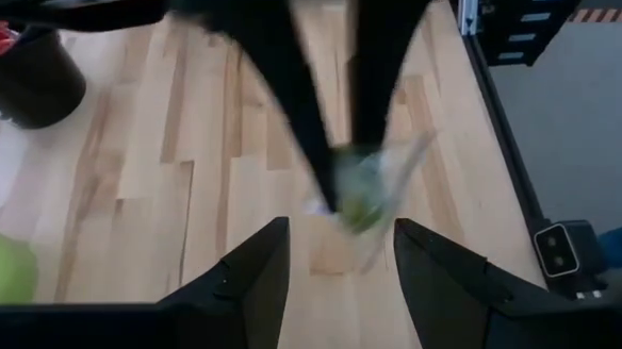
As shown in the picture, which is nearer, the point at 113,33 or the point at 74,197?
the point at 74,197

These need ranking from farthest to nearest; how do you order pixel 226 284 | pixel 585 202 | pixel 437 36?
1. pixel 585 202
2. pixel 437 36
3. pixel 226 284

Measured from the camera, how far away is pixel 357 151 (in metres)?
0.11

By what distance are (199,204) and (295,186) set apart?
0.11 m

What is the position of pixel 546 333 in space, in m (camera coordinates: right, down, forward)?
(0.032, 0.022, 0.047)

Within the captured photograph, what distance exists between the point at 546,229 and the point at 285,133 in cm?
29.3

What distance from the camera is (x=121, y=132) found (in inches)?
17.25

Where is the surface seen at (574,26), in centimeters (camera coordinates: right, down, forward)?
(125.2, -70.6, 161.4)

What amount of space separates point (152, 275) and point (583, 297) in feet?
1.35

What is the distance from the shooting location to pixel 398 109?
17.07 inches

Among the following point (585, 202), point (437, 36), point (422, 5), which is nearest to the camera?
point (422, 5)

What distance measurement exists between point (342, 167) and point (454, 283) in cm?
5.1

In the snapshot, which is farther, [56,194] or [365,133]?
[56,194]

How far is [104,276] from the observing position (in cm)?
35.9

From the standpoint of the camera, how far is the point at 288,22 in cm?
8.6

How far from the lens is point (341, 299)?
338 mm

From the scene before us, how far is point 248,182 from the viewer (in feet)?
1.31

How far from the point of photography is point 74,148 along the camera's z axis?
431 millimetres

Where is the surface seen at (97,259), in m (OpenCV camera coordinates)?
(-0.229, 0.091, 0.367)

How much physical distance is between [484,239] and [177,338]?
37.7 cm

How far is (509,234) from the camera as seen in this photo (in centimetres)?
35.7

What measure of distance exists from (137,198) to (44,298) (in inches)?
5.21

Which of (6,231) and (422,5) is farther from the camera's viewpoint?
(6,231)
